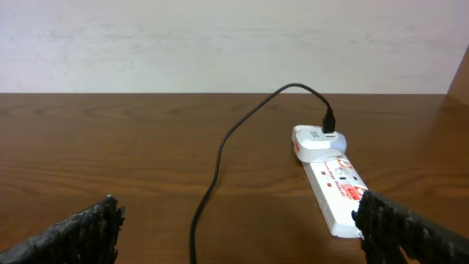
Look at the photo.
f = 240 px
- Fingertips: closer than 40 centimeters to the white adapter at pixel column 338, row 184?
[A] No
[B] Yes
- [B] Yes
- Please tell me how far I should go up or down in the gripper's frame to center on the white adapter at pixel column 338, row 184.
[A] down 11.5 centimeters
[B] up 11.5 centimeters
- [A] down 11.5 centimeters
